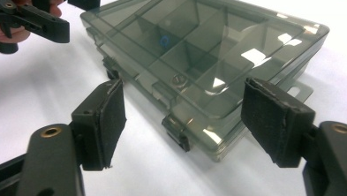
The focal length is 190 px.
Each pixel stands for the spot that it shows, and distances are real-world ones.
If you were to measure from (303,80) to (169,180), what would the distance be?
0.15 m

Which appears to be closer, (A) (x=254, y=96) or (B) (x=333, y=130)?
(B) (x=333, y=130)

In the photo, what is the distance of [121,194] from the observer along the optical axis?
0.540ft

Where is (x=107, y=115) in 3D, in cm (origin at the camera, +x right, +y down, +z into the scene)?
(-2.7, 0.7, 8.0)

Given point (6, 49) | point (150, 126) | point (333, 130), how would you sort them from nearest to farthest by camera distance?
point (333, 130) → point (150, 126) → point (6, 49)

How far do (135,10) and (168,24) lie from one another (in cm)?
5.1

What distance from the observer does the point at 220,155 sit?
140 millimetres

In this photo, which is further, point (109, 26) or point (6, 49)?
point (6, 49)

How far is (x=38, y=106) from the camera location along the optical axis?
25.8cm

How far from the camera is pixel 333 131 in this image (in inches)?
2.60

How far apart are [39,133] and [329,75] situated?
0.742ft

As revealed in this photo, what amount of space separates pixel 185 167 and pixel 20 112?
0.804ft

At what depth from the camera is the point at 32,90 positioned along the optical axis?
28.2 centimetres

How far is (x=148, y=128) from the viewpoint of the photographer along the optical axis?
195 mm

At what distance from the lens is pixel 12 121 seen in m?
0.26

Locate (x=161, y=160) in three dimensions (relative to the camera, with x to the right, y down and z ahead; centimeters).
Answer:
(-1.1, 5.7, 17.3)

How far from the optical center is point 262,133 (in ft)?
0.29

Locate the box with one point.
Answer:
(204, 48)
